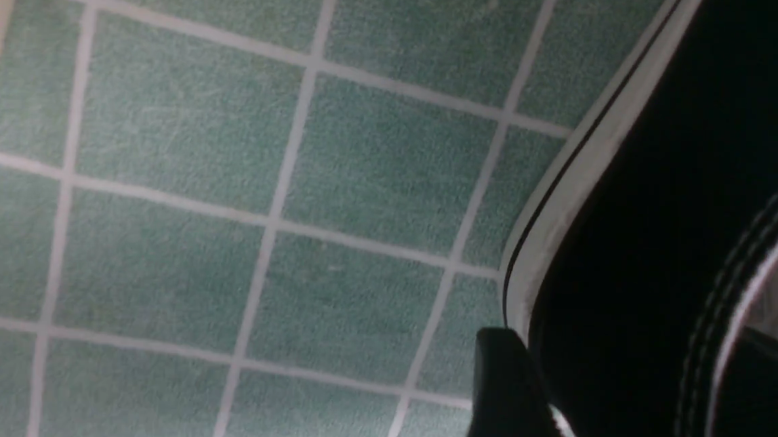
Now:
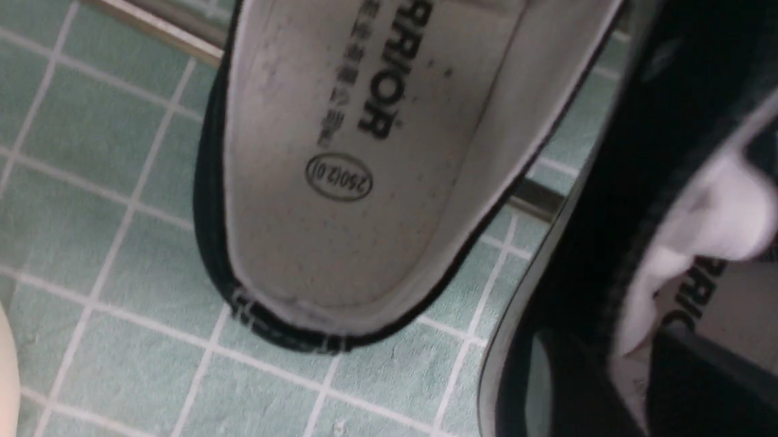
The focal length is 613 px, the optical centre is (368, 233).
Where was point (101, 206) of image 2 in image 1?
out of view
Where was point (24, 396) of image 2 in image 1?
out of view
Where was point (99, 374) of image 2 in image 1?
out of view
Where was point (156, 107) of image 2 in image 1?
out of view
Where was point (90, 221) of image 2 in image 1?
out of view
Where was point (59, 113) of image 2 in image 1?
out of view
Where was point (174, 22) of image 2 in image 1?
out of view
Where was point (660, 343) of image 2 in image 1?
on the gripper
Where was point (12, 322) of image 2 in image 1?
out of view
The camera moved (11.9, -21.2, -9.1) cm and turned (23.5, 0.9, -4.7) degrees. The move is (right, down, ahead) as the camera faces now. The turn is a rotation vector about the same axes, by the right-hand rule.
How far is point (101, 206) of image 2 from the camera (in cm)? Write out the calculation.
Match in image 1: out of view, so can't triangulate
Depth by eye ≈ 24.0 cm
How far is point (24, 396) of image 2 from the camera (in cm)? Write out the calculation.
Match in image 1: out of view, so can't triangulate
Depth by eye ≈ 23.7 cm
